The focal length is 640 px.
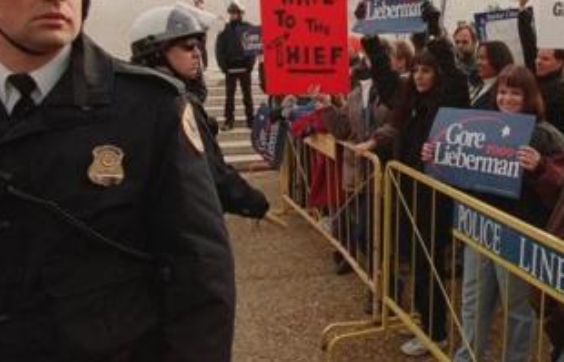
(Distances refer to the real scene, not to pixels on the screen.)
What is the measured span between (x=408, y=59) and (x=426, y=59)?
2088mm

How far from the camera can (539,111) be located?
3.49m

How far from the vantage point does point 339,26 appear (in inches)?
212

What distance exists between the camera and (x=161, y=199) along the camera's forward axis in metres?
1.70

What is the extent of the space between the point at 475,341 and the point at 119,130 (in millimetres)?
2491

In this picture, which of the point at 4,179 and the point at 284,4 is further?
the point at 284,4

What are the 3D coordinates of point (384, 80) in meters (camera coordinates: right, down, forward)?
(0.85, -0.83, 5.17)

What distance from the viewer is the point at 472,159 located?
3.49 metres

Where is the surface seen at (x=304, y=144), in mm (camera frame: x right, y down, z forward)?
(259, -389, 6741)

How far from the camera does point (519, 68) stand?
3502 millimetres

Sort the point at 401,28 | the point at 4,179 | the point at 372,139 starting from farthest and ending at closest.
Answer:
the point at 401,28
the point at 372,139
the point at 4,179

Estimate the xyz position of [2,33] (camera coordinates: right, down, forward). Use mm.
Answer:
(-672, -372, 1706)

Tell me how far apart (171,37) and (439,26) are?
251 cm

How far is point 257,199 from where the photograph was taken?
3579 mm

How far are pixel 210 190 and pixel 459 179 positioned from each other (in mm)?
2156

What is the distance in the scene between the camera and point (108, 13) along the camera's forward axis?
103ft

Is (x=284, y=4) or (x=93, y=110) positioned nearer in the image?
(x=93, y=110)

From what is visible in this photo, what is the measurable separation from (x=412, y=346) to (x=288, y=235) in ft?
9.26

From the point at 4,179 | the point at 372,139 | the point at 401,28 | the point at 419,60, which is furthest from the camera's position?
the point at 401,28

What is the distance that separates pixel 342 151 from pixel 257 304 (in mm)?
1433

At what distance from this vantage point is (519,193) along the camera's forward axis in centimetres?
329

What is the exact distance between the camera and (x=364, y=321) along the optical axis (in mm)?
4521

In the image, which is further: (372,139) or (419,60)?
(372,139)
